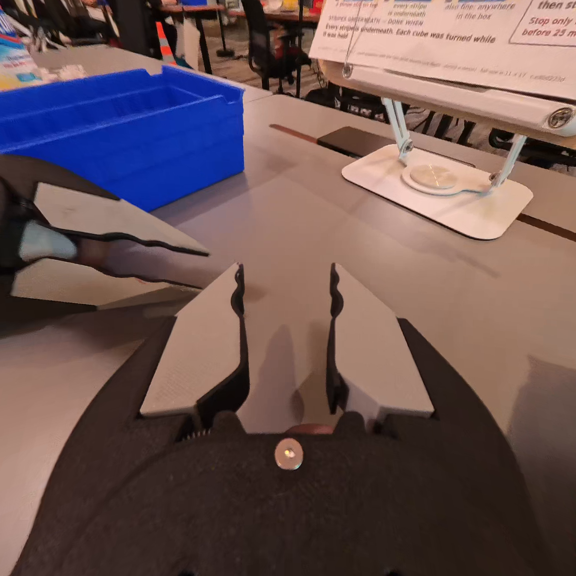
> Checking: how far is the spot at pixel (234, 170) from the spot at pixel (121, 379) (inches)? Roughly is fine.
approximately 14 inches
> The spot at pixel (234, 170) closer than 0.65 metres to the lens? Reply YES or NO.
YES
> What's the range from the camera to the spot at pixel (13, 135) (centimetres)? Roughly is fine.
approximately 32 centimetres
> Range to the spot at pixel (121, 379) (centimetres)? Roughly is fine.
approximately 7 centimetres
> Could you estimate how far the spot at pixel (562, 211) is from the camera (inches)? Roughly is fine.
approximately 12 inches
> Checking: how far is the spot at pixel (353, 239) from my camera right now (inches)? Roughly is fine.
approximately 11 inches
